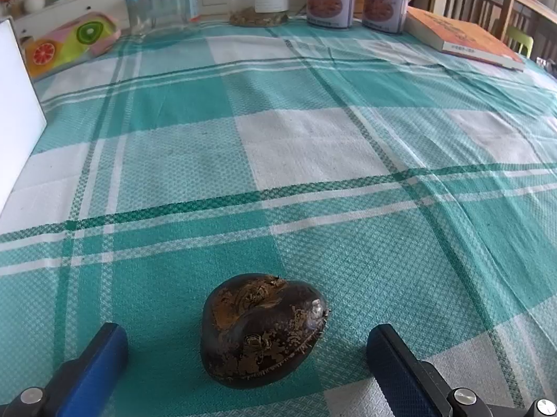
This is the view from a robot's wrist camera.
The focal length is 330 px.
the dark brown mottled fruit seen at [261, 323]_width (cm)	4
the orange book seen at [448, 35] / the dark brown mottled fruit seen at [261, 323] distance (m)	0.48
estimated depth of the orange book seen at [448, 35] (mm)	324
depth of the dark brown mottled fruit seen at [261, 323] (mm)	92
